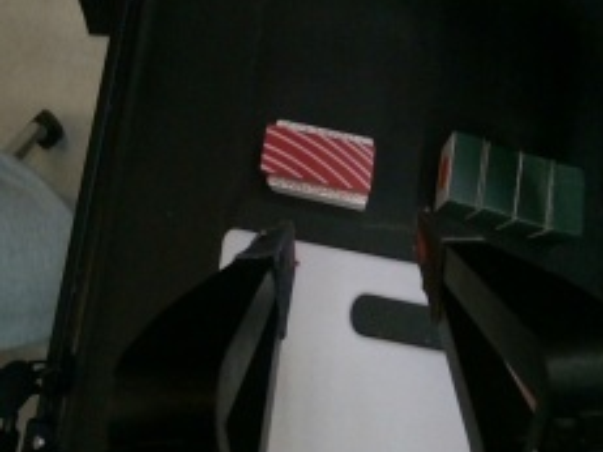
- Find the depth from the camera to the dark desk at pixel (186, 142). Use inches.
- It's roughly 12 inches from the lens.
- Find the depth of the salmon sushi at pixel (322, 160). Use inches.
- It's roughly 11 inches from the lens.
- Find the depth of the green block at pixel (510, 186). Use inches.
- It's roughly 11 inches from the lens.
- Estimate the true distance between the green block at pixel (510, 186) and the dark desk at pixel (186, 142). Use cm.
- About 24 centimetres, straight-line.
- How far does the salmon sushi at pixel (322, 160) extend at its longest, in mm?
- 75 millimetres or so.
